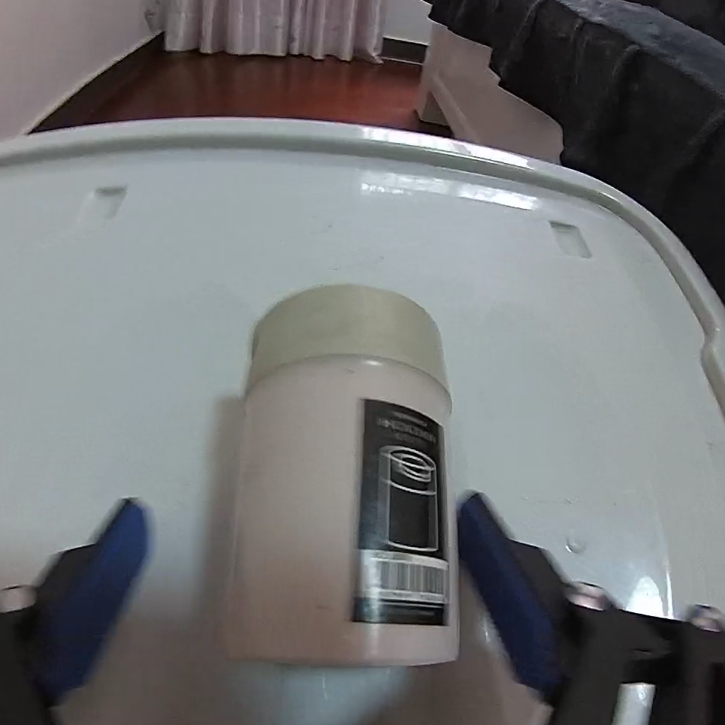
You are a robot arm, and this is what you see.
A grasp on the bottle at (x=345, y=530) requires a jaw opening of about 42 mm.
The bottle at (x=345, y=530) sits 78 mm from the camera.
